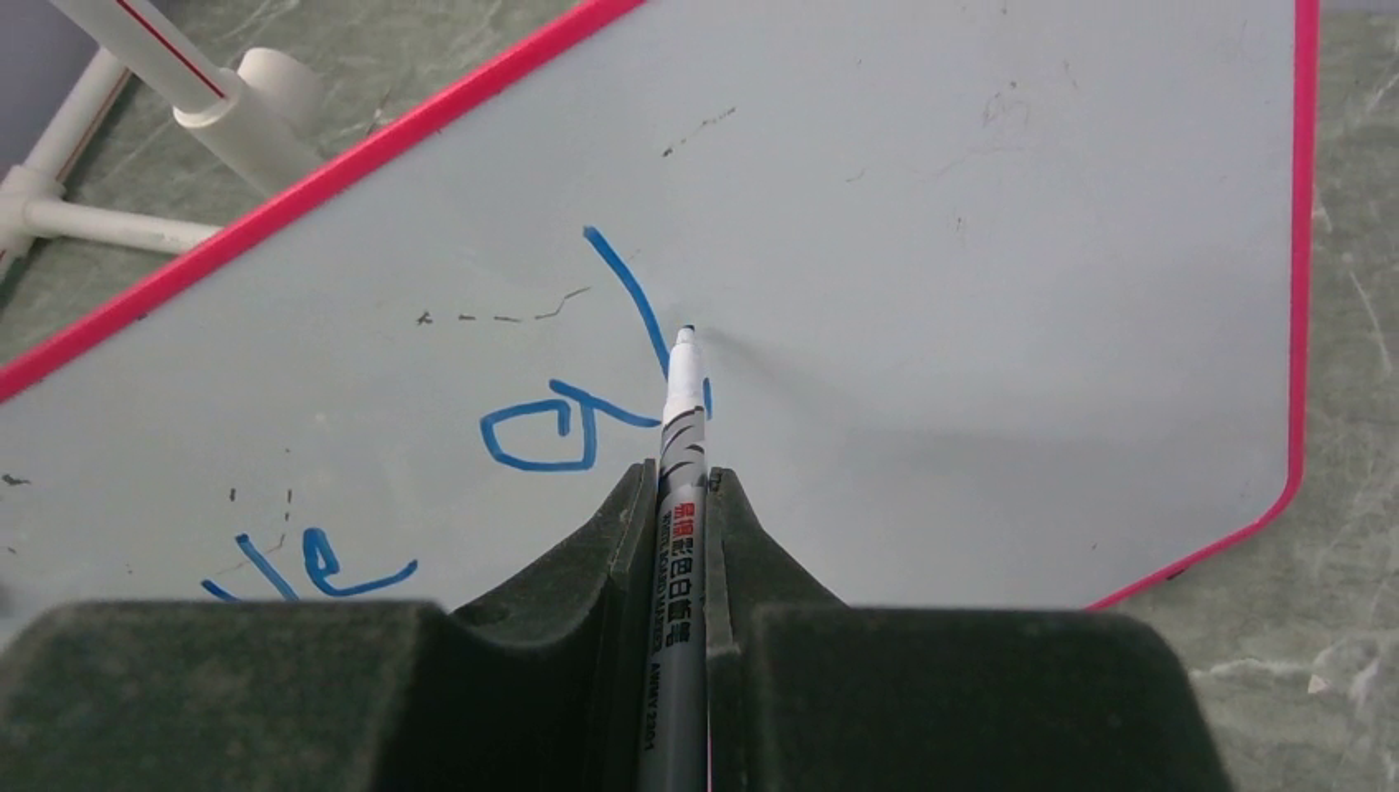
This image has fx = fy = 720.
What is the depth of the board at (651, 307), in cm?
20.2
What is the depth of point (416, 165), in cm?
15.9
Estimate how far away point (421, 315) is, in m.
0.177
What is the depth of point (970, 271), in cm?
20.1
